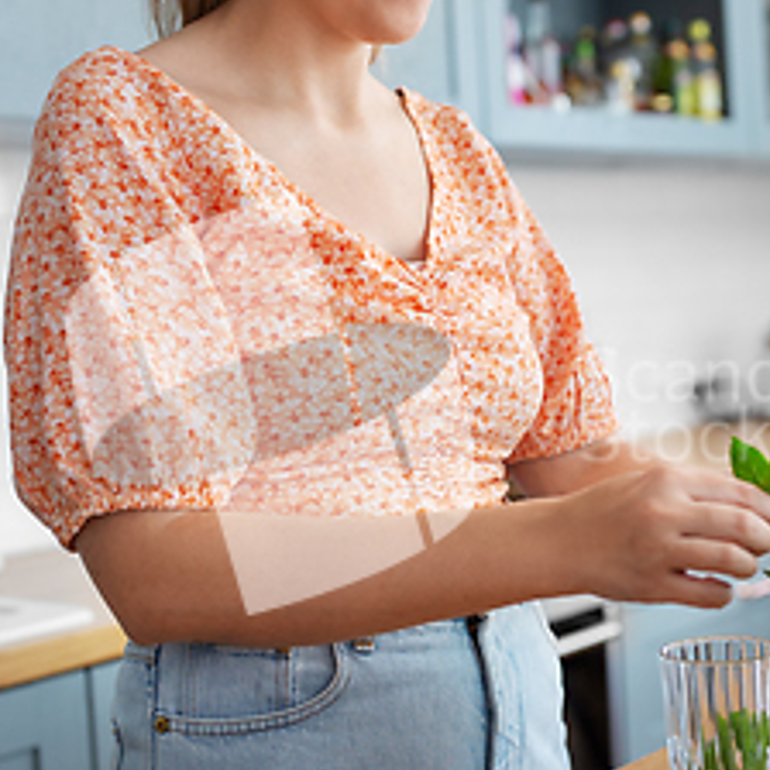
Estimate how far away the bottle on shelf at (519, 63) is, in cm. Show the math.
Edges: (513, 13), (522, 105)
Physical size ≈ 17.8 cm
Size in pixels = √((522 − 513)² + (105 − 13)²) = 92 px
Focal length ≈ 1480 px
Distance = focal length × physical size / size in pixels = 1480 × 17.8 / 92 = 286.3 cm
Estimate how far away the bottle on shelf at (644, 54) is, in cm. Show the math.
Edges: (640, 11), (650, 108)
Physical size ≈ 21.1 cm
Size in pixels = √((650 − 640)² + (108 − 11)²) = 98 px
Distance = focal length × physical size / size in pixels = 1480 × 21.1 / 98 = 318.7 cm
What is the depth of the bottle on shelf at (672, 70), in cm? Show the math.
Edges: (675, 33), (675, 113)
Physical size ≈ 17.1 cm
Size in pixels = 113 − 33 = 80 px
Distance = focal length × physical size / size in pixels = 1480 × 17.1 / 80 = 316.4 cm
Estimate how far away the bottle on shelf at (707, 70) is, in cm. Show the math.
Edges: (701, 18), (708, 120)
Physical size ≈ 21.7 cm
Size in pixels = √((708 − 701)² + (120 − 18)²) = 102 px
Distance = focal length × physical size / size in pixels = 1480 × 21.7 / 102 = 314.9 cm
